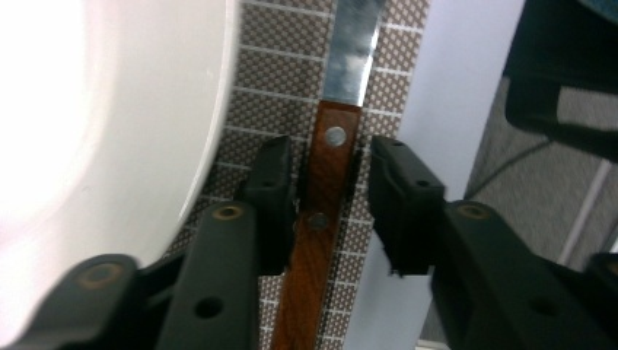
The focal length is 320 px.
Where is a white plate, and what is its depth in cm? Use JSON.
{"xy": [117, 72], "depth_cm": 9.1}
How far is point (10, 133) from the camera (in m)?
0.098
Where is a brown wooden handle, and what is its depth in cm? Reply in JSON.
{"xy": [296, 324], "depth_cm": 11.7}
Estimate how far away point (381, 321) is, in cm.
13.3
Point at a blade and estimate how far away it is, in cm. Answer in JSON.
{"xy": [357, 22], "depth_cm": 9.7}
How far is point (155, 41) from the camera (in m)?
0.084
